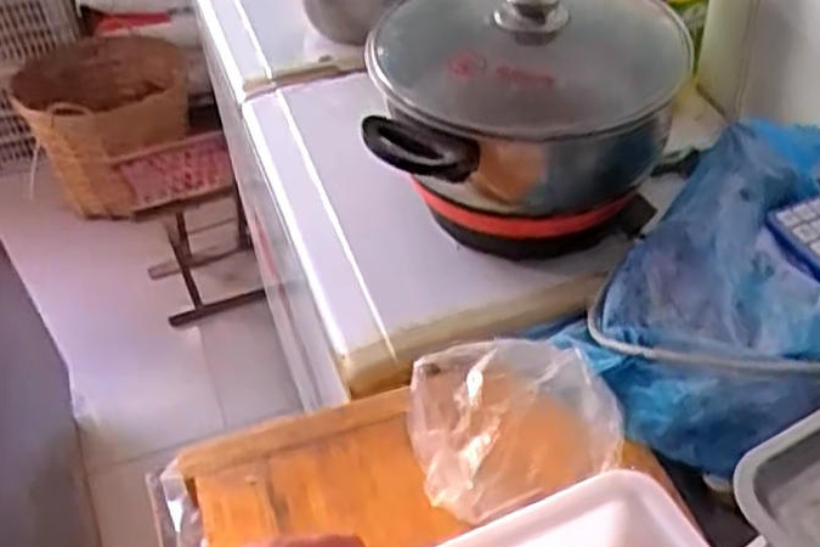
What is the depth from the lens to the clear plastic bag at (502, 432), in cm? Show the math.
Edge pixels: (408, 429), (623, 429)
Actual span across the line of sight ≈ 16.8 cm
Span in the image = 623 - 408 = 215 px
Focal length ≈ 950 px
Depth = focal length · actual span / span in the image = 950 · 16.8 / 215 = 74.2 cm
